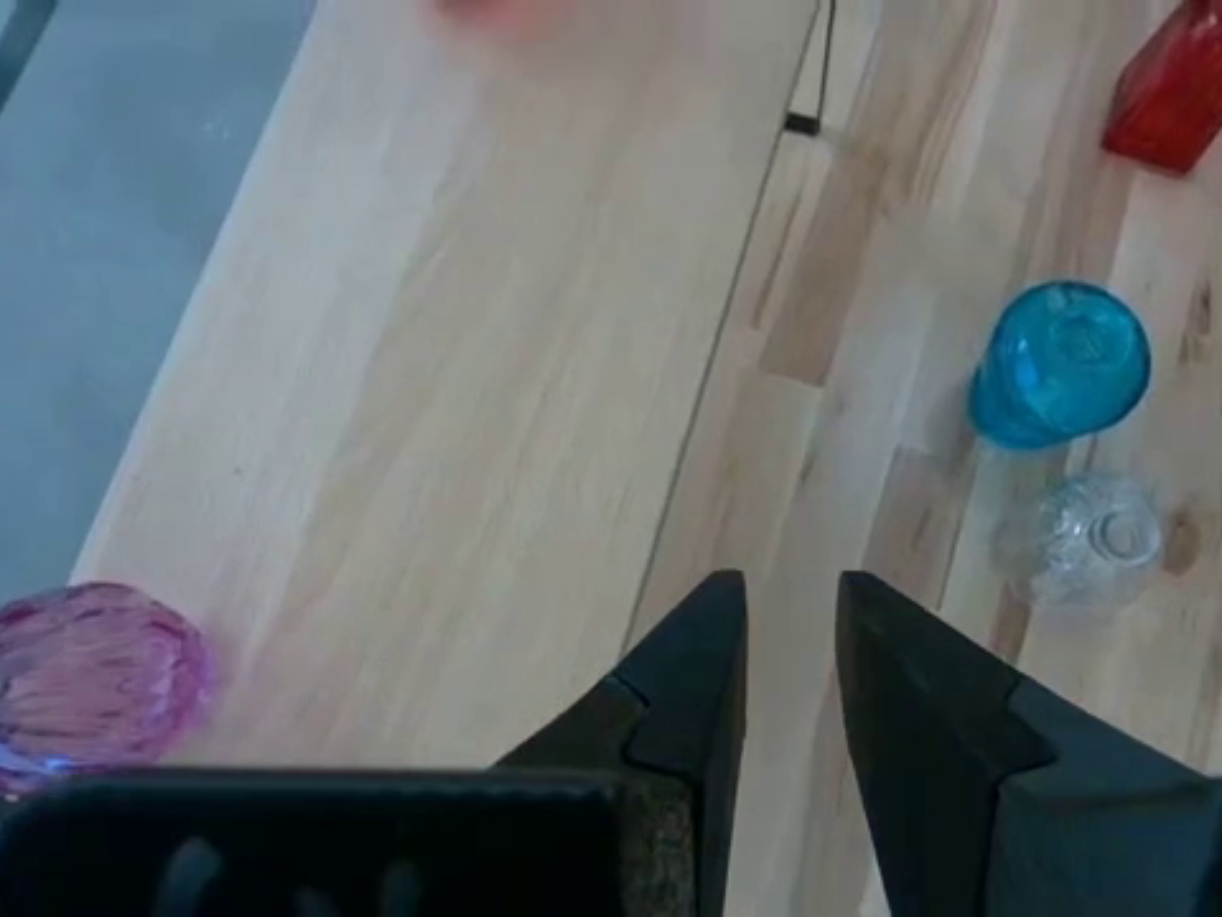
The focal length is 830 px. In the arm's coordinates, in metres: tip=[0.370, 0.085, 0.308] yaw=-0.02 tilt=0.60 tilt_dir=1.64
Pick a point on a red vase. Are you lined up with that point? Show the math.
Red vase: at (1192, 67)
Going straight down, the gripper lands at: (789, 660)
Offset right in the picture ≈ 0.204 m
Offset up in the picture ≈ 0.284 m
Picture right, in the arm's axes = (cos(yaw), sin(yaw)) = (cos(-0.02), sin(-0.02)) = (1.000, -0.020)
Picture up, in the arm's axes = (-sin(yaw), cos(yaw)) = (0.020, 1.000)
Move = offset right * picture right + offset up * picture up = 0.204 * (1.000, -0.020) + 0.284 * (0.020, 1.000) = (0.210, 0.280) m
Goal = tip + move = (0.370, 0.085) + (0.210, 0.280) = (0.580, 0.365) m
Length of the move = sqrt(0.210^2 + 0.280^2) = 0.350 m
Lined up (within 0.02 m)? 0.350 >= 0.02, so no
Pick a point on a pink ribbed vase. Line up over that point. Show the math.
Pink ribbed vase: at (62, 689)
Going straight down, the gripper lands at: (789, 660)
Offset right in the picture ≈ -0.203 m
Offset up in the picture ≈ -0.012 m
Picture right, in the arm's axes = (cos(yaw), sin(yaw)) = (cos(-0.02), sin(-0.02)) = (1.000, -0.020)
Picture up, in the arm's axes = (-sin(yaw), cos(yaw)) = (0.020, 1.000)
Move = offset right * picture right + offset up * picture up = -0.203 * (1.000, -0.020) + (-0.012) * (0.020, 1.000) = (-0.203, -0.008) m
Goal = tip + move = (0.370, 0.085) + (-0.203, -0.008) = (0.167, 0.077) m
Length of the move = sqrt((-0.203)^2 + (-0.008)^2) = 0.203 m
Lined up before the move (within 0.02 m)? 0.203 >= 0.02, so no
